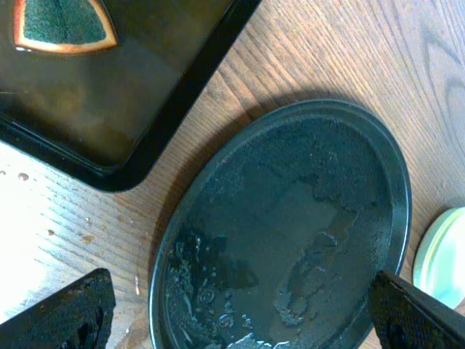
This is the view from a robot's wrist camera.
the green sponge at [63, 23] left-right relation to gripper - left
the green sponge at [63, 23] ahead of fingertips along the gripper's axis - 5 in
